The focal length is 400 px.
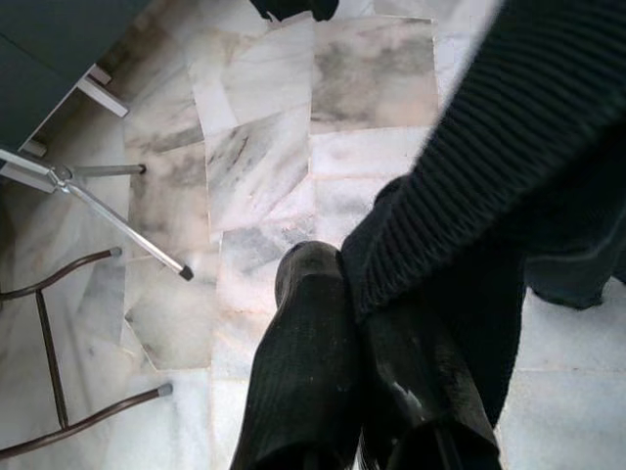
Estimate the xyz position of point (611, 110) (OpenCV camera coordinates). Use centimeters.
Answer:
(5.2, -2.1, 6.8)

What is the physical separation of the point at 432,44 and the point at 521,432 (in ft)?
2.599

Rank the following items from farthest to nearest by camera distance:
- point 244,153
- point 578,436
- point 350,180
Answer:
point 244,153, point 350,180, point 578,436

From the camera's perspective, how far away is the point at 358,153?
2.908 ft

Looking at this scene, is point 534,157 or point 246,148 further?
point 246,148

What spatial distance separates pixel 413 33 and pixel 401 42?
0.032 m

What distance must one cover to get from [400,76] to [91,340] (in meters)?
1.058

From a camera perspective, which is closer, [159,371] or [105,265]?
[159,371]

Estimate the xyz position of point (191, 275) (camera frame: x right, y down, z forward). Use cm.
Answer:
(-31.1, 10.7, 98.7)

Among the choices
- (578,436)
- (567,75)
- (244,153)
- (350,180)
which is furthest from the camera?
(244,153)

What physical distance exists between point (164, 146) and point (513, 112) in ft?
4.180

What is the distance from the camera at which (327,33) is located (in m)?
1.050

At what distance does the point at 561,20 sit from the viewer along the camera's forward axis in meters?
0.066

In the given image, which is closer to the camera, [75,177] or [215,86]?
[75,177]

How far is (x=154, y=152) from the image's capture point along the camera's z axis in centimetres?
123.3

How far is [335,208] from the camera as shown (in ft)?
2.848

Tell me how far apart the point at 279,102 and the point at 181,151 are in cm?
34.2

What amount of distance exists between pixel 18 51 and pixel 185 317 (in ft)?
2.658

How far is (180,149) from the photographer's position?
117.7cm

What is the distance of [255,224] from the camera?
3.126 ft

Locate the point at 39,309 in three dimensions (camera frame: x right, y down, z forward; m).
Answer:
(-0.716, 0.200, 1.015)

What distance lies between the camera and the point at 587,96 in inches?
2.59

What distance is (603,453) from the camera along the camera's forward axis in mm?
565
